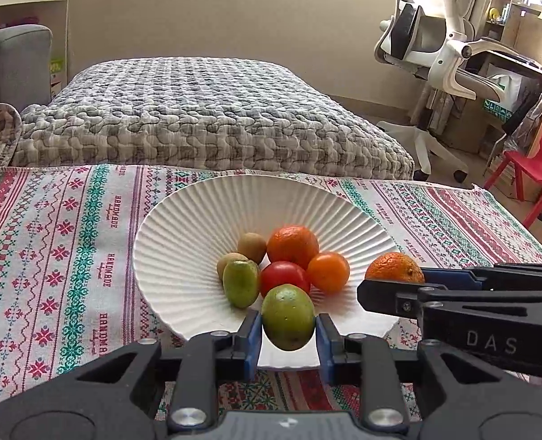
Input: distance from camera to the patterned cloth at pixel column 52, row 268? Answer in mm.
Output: Approximately 237 millimetres
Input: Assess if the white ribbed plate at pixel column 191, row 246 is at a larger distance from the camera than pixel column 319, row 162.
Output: Nope
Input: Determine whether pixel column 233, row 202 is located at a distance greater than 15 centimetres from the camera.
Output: Yep
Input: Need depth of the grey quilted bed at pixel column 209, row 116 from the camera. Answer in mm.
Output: Approximately 416 millimetres
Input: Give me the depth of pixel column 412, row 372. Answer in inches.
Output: Approximately 3.4 inches
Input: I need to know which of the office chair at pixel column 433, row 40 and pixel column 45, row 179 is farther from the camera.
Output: The office chair at pixel column 433, row 40
